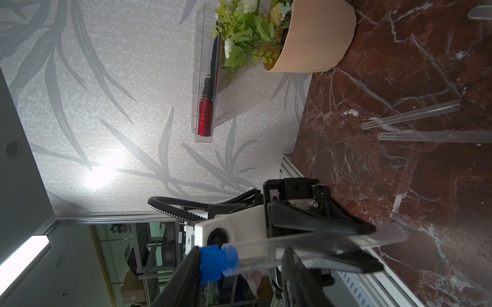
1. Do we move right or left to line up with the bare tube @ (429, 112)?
The answer is right.
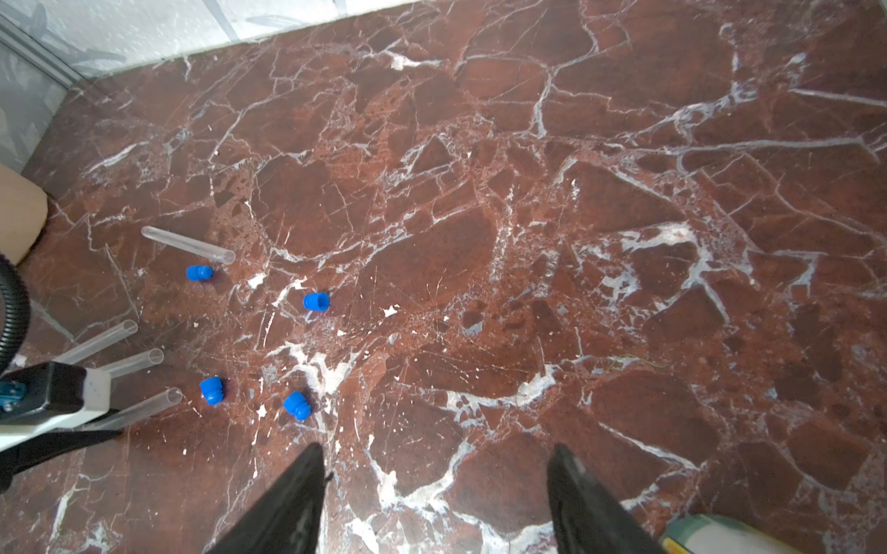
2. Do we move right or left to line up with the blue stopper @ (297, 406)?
The answer is left.
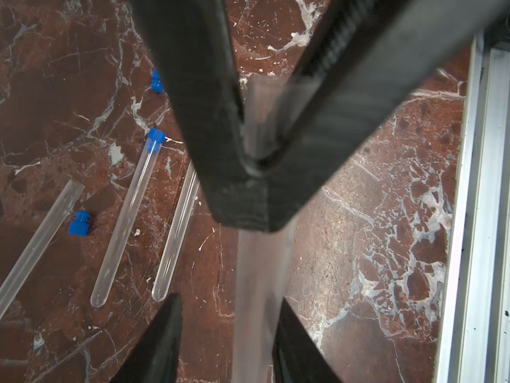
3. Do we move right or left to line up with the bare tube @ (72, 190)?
The answer is left.
